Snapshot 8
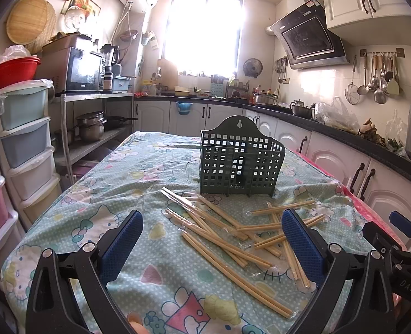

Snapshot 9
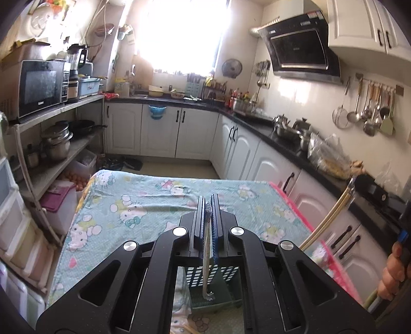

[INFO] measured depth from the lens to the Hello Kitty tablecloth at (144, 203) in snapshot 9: 17.9 inches
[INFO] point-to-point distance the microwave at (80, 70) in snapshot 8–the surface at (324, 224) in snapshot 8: 49.8 inches
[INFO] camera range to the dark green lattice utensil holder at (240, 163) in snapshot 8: 13.9 inches
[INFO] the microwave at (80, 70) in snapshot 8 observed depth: 26.7 inches
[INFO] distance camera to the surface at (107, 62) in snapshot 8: 40.5 inches
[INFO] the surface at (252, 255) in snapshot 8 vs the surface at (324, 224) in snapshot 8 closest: the surface at (252, 255) in snapshot 8
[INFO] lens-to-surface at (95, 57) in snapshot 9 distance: 45.6 inches
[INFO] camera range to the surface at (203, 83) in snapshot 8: 86.7 inches
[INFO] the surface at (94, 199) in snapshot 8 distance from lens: 11.2 inches
